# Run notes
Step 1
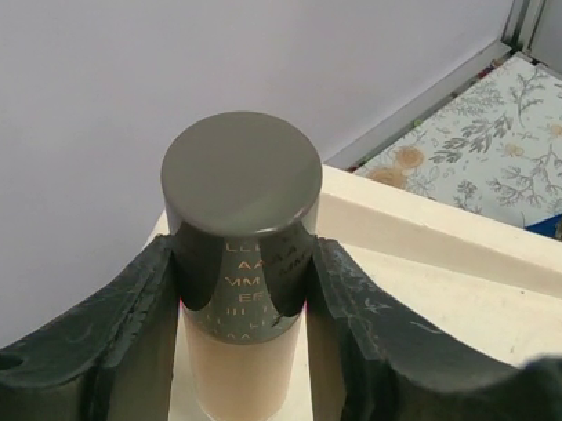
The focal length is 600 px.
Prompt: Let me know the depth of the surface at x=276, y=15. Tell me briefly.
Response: About 435mm from the camera.

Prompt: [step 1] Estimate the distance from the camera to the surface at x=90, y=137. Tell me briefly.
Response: I'd say 385mm.

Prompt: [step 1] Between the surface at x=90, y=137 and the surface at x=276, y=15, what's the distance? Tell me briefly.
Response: Somewhere around 164mm.

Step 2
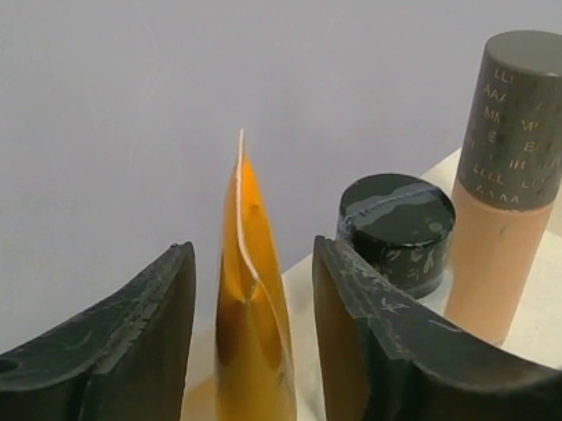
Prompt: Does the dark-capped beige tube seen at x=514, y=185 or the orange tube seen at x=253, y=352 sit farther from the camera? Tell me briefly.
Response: The dark-capped beige tube is the more distant one.

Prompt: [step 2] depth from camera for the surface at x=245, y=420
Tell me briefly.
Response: Roughly 142mm.

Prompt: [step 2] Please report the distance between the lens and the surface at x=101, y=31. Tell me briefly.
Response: 343mm.

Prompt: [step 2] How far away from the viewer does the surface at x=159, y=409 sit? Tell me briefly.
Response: Somewhere near 100mm.

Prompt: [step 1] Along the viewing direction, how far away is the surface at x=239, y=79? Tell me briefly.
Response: I'd say 449mm.

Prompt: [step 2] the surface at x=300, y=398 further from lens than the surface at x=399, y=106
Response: no

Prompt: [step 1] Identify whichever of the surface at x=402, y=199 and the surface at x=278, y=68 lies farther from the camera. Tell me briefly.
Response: The surface at x=278, y=68, by depth.

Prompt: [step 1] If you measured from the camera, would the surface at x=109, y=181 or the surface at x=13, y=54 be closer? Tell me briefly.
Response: The surface at x=13, y=54 is the nearer one.

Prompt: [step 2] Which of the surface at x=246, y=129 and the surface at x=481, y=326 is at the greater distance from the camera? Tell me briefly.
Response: Looks like the surface at x=246, y=129.

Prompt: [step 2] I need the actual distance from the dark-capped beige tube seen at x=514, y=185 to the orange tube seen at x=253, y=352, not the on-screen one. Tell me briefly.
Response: It comes to 96mm.

